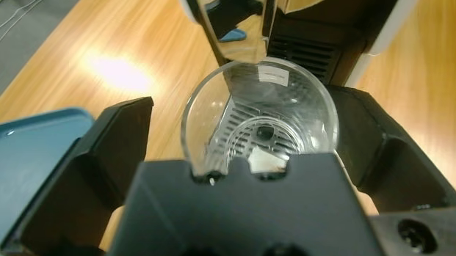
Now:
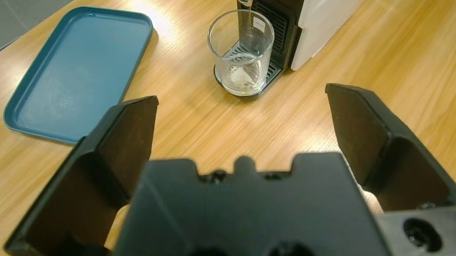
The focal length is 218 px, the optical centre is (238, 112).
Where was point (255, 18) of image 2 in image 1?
[262, 69]
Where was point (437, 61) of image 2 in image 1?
out of view
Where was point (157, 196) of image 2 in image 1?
on the gripper
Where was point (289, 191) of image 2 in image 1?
on the gripper
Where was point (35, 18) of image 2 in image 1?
out of view
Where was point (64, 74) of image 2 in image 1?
out of view
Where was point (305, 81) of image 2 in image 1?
hidden
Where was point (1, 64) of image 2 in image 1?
out of view
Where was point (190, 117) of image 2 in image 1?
out of view
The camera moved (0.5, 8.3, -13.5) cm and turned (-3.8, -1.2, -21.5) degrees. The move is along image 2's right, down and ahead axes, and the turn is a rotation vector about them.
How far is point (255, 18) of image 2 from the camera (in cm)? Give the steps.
Same point in image 1: (262, 69)
Lens distortion: small
Without the rotation = (262, 69) rotated by (3.8, 1.2, 21.5) degrees = (284, 67)
Parallax in y = 67 − 18 = 49 px
Pixels from centre = 67 − 112 = -45 px
Depth = (focal length × move down − pixels from centre × move ahead) / parallax = (218 × 8.3 − (-45) × (-13.5)) / 49 = (1809.4 − 607.5) / 49 = 1201.9 / 49 = 24.5 cm
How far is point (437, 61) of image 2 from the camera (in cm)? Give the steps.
Same point in image 1: out of view, so can't triangulate
Depth ≈ 34.0 cm
